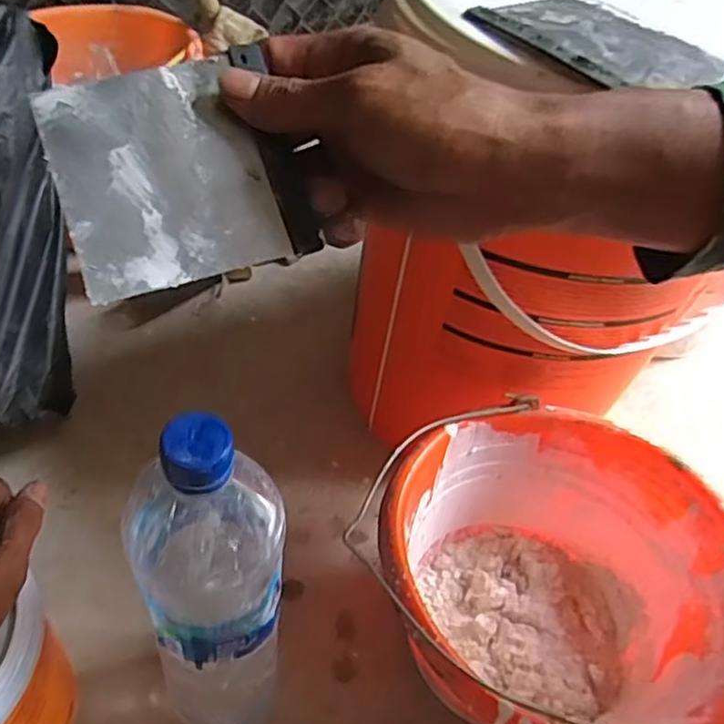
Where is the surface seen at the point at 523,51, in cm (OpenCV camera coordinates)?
(8.0, -16.3, 38.8)

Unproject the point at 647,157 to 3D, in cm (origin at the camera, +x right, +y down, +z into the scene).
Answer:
(10.8, -7.9, 29.2)

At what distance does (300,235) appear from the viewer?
0.30 metres

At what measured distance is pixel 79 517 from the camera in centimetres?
57.2

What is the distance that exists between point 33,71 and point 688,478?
23.79 inches

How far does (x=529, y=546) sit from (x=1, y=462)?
0.50 metres

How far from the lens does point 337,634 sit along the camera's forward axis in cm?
54.3

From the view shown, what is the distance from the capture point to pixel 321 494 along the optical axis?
63.5cm

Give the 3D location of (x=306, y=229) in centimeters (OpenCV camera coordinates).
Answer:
(-2.7, -5.8, 29.9)

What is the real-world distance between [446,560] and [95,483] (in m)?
0.34

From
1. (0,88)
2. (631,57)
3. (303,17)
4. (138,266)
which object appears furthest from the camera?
(303,17)

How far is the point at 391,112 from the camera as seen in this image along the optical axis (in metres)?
0.27

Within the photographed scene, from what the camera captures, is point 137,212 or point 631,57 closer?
point 137,212

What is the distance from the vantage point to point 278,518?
31.4 centimetres

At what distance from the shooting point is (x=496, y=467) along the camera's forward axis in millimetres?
563

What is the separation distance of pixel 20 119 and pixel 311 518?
0.43m

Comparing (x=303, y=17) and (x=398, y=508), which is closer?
(x=398, y=508)

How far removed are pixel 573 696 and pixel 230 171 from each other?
445 millimetres

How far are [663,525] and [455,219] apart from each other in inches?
13.37

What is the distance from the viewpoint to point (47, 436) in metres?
0.62

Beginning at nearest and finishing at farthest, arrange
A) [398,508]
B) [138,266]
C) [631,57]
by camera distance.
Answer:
[138,266] → [631,57] → [398,508]

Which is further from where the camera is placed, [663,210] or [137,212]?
[663,210]

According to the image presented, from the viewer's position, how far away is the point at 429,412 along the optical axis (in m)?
0.68
